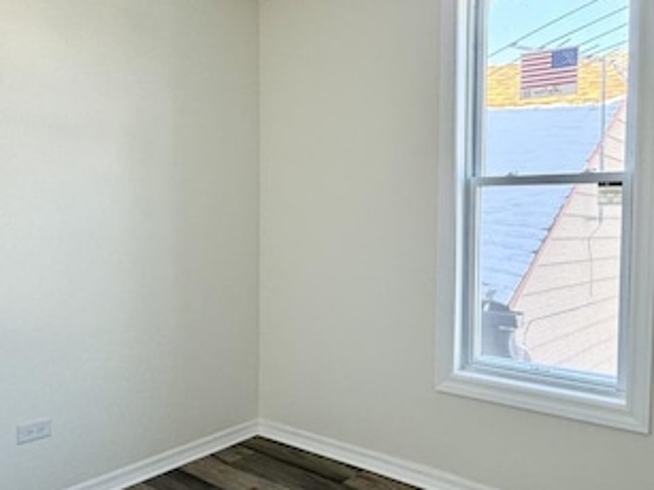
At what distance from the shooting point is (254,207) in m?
3.55

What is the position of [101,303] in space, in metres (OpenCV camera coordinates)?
(-1.04, 0.29, 2.96)

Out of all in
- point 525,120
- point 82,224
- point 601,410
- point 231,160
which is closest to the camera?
point 601,410

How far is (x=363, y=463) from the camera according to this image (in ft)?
9.82

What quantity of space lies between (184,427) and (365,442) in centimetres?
102

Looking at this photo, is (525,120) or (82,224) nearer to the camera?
(525,120)

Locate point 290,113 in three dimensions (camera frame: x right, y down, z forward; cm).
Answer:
(-16, -78, 335)

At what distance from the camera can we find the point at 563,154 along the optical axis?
2297 mm

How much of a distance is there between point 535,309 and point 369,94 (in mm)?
1431

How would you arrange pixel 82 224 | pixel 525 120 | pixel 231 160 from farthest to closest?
pixel 231 160 → pixel 82 224 → pixel 525 120

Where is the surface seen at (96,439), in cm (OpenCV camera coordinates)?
(-106, 95, 295)

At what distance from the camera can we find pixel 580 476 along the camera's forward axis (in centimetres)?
214

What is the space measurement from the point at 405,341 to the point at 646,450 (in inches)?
49.1

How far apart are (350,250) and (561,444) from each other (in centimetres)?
148

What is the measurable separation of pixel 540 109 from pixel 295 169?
1507mm

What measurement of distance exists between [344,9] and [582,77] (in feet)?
4.60

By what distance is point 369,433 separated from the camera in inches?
117

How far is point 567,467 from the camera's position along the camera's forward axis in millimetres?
2174

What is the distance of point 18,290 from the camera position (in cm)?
272

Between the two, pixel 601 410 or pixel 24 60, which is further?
pixel 24 60

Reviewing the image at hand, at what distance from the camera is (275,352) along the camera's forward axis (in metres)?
3.51

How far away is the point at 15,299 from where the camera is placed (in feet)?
8.89

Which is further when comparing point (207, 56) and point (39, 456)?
point (207, 56)
